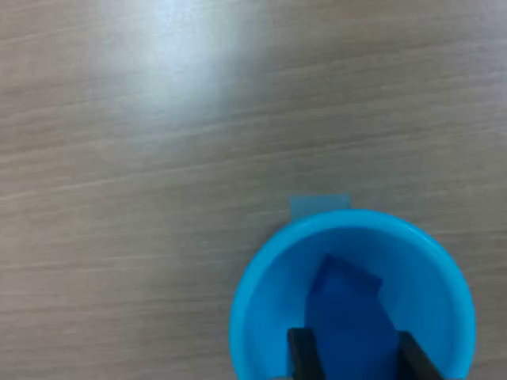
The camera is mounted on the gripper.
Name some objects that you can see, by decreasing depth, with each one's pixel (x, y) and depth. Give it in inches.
blue tape piece: [301, 207]; 10.6 in
blue bowl: [424, 293]; 9.0 in

